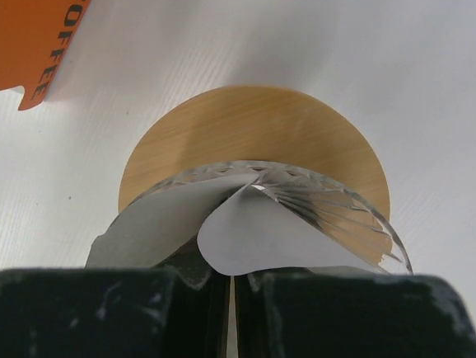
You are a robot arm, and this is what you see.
**Question:** What is the forward (approach-axis) distance from the jaw tips to the orange coffee pack at (35,20) (inches)? Just the number.
**Answer:** 4.2

**Question:** Determine whether the wooden collar at (254,131) is within 1 in of the end-effector fingertips.
**Answer:** nope

**Question:** how much to nudge the hand left or right for the white paper coffee filter at (266,234)
Give it in inches.
**Answer:** right: 0.4

**Question:** Is the orange coffee pack at (35,20) on the left or right of the gripper as seen in the photo?
**Answer:** left

